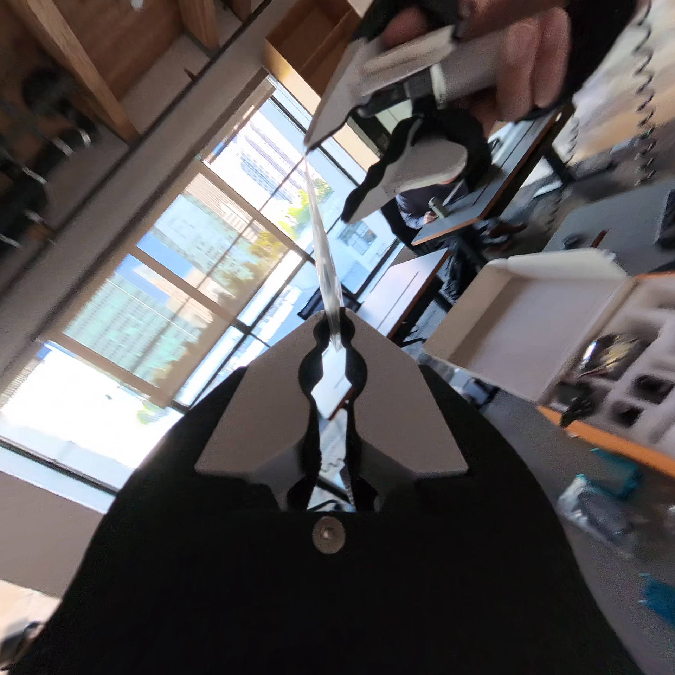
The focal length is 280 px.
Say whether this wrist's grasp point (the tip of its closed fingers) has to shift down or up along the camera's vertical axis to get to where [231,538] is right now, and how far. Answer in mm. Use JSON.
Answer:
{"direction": "down", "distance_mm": 50}

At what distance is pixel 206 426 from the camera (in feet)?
0.245

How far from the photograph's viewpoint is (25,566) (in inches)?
112.58

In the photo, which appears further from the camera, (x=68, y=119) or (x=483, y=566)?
(x=68, y=119)

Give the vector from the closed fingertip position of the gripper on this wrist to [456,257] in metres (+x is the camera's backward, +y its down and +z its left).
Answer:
(-2.122, -0.631, -0.954)

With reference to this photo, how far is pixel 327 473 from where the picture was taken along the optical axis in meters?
2.458

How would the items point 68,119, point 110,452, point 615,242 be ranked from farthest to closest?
point 110,452, point 68,119, point 615,242

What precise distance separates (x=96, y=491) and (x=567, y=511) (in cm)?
438.0

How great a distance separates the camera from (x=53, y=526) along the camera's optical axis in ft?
9.496

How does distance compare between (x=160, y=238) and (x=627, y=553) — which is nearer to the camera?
(x=627, y=553)

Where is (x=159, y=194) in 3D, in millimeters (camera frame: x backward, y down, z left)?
(-2908, -1467, 1825)

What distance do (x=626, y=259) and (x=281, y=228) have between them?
3424 mm

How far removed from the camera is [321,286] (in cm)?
12.8

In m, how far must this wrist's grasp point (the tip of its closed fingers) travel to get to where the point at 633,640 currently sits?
0.589

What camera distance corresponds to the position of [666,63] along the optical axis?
90.21 inches

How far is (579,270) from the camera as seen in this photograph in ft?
2.110

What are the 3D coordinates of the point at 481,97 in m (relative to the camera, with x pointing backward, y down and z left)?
(-0.175, -0.148, -0.089)

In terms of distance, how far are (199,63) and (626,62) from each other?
4.233 m

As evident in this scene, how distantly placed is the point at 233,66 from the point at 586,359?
407.9 centimetres

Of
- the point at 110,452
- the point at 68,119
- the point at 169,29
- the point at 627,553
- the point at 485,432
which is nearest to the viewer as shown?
the point at 485,432

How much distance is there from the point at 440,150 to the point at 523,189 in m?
3.488

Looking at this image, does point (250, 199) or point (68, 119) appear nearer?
point (68, 119)

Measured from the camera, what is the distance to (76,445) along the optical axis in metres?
3.191

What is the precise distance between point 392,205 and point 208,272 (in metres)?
2.231

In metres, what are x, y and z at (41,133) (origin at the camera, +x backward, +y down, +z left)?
(-2.287, -1.645, 2.392)

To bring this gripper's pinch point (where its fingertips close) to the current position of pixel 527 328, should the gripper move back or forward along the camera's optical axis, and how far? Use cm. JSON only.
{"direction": "forward", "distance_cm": 53.3}

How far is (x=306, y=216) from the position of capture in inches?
144.00
